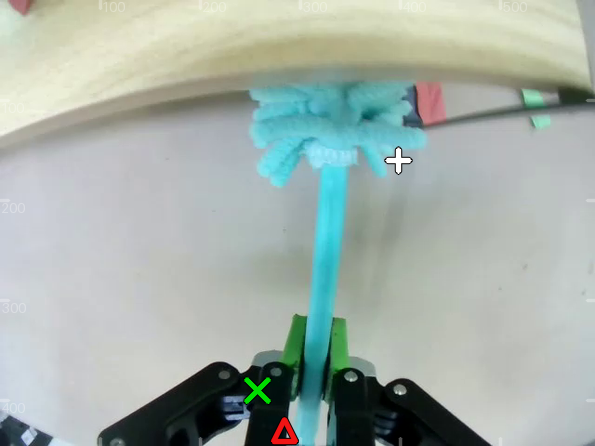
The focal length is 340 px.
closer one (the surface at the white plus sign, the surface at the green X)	the surface at the green X
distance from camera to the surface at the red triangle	3.1 in
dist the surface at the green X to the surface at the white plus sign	6.3 in
